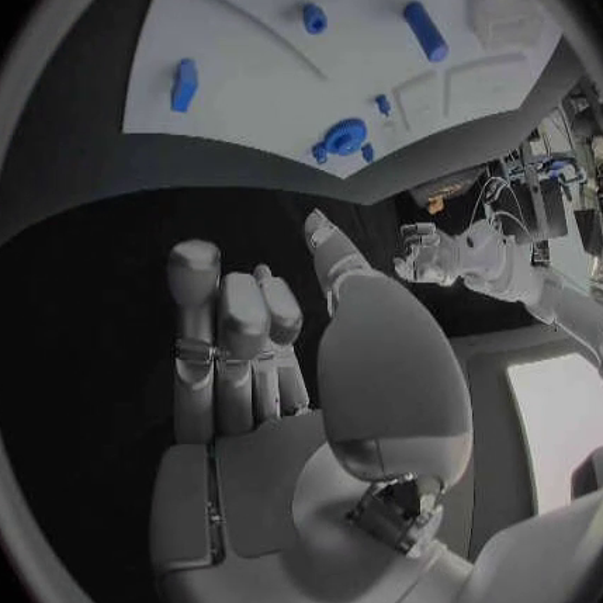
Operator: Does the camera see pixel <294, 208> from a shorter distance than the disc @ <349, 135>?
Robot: no
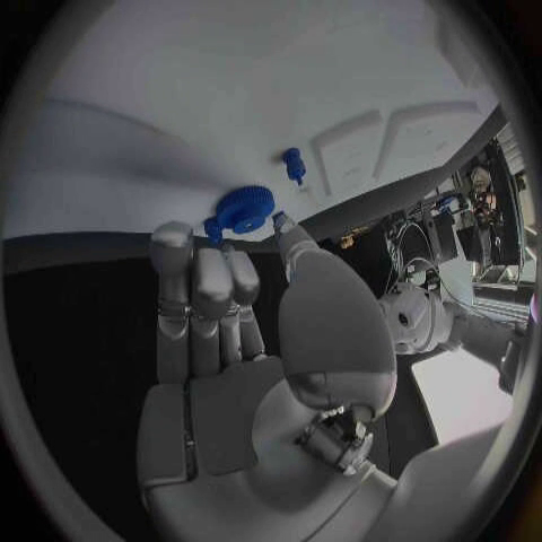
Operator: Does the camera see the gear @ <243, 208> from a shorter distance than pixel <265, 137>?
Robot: no
